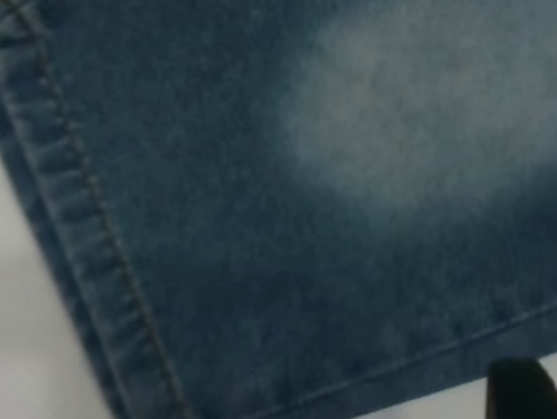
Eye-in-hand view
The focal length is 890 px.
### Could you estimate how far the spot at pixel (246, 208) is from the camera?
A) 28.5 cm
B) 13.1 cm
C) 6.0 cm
A

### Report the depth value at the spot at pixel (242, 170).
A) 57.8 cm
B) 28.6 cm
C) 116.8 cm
B

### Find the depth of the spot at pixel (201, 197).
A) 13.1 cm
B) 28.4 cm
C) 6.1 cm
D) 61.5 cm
B

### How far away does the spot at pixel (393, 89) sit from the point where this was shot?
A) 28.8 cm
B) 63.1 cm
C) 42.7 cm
A

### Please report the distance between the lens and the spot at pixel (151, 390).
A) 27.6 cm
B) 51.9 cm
A

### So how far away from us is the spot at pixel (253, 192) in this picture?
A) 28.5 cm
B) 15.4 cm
A

